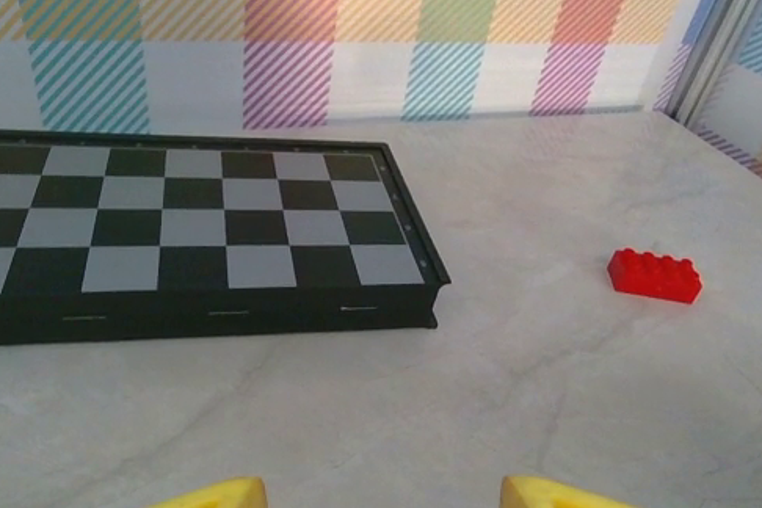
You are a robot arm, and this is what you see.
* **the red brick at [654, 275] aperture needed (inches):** 1.4
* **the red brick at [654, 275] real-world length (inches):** 2.8
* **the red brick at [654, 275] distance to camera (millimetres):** 478
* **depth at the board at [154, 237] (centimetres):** 38.2
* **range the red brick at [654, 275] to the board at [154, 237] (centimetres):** 36.8
